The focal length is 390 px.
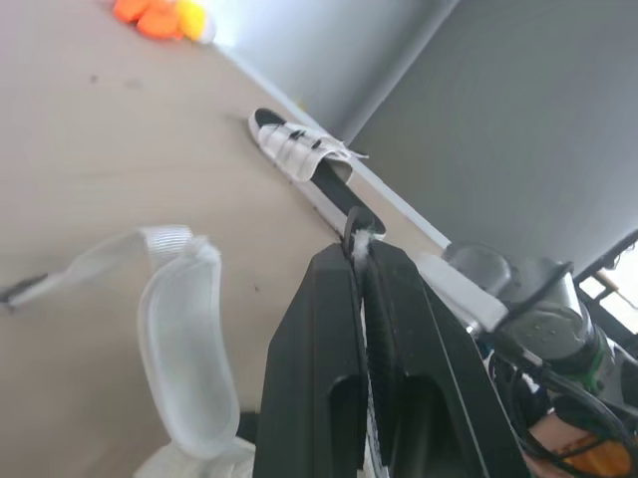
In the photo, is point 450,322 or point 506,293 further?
point 506,293

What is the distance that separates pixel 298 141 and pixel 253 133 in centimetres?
7.7

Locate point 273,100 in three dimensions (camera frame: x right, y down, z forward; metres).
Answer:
(-0.099, -0.288, 0.806)

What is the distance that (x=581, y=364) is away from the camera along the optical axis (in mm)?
318

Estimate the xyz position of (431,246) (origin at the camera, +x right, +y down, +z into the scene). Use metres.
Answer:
(0.194, 0.011, 0.702)

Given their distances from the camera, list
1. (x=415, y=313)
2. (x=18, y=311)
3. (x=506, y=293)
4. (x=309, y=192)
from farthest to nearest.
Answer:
1. (x=309, y=192)
2. (x=506, y=293)
3. (x=18, y=311)
4. (x=415, y=313)

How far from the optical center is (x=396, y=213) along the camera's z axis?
0.73m

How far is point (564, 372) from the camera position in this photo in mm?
326

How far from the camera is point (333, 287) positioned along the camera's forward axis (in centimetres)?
7.3

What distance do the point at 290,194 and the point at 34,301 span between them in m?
0.35

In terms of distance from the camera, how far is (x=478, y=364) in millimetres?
62

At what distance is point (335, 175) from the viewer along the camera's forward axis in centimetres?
58.3

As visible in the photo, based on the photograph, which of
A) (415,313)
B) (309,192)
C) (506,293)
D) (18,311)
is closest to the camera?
(415,313)

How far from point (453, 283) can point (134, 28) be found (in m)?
0.70

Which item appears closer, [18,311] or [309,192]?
[18,311]

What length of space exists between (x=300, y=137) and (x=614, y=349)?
1.366ft

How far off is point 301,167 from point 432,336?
1.571 ft

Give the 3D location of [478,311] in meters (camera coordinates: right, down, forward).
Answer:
(0.071, 0.032, 0.177)

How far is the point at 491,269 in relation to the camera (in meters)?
0.28

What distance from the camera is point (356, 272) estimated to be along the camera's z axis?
0.280 feet

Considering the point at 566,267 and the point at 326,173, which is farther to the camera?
the point at 326,173

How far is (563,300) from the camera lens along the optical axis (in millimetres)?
286

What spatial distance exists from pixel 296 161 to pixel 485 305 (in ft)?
1.29
